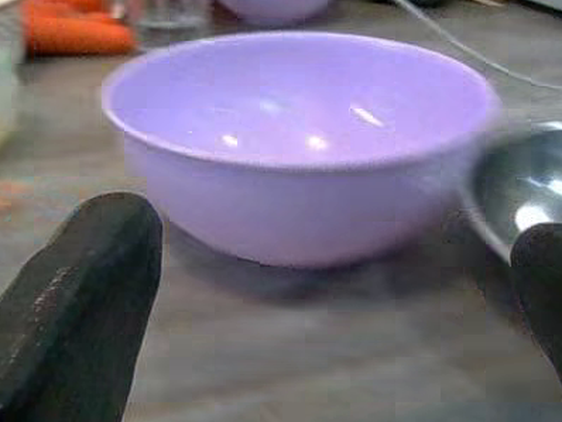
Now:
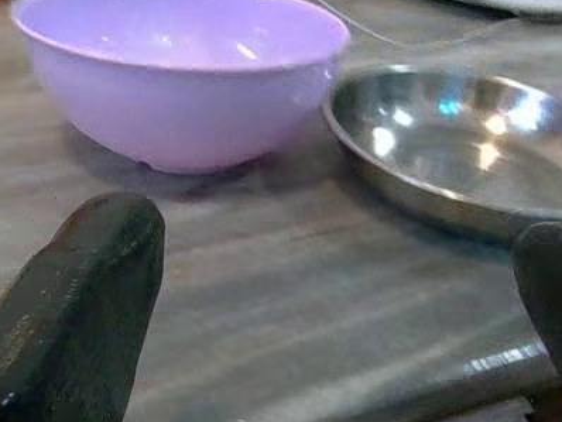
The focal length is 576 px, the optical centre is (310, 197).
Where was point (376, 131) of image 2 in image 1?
[526, 209]
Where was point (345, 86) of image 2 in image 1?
[487, 155]
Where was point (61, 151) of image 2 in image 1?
hidden
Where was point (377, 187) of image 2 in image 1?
hidden
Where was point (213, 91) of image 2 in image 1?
[318, 188]
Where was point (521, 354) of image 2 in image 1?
out of view
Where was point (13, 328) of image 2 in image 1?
on the gripper
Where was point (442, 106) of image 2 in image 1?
out of view
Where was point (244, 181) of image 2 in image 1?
[360, 278]
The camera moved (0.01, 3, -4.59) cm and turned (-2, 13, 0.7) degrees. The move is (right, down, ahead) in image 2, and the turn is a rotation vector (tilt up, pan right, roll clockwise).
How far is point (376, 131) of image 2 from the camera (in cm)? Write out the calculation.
Same point in image 1: (526, 209)
Lens distortion: small
With the camera's turn undone = (526, 209) rotated by (2, -13, -0.7) degrees = (386, 187)
Disparity in y = 187 − 131 = 56 px
Pixels from centre = 187 − 197 = -10 px
Depth = (focal length × move down − pixels from centre × move ahead) / disparity = (576 × 3 − (-10) × (-4.59)) / 56 = (1728 − 45.9) / 56 = 1682.1 / 56 = 30.0 cm
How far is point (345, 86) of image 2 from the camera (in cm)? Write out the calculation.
Same point in image 1: (487, 155)
Lens distortion: small
With the camera's turn undone = (487, 155) rotated by (2, -13, -0.7) degrees = (351, 136)
Disparity in y = 136 − 86 = 50 px
Pixels from centre = 136 − 197 = -61 px
Depth = (focal length × move down − pixels from centre × move ahead) / disparity = (576 × 3 − (-61) × (-4.59)) / 50 = (1728 − 279.99) / 50 = 1448.01 / 50 = 29.0 cm
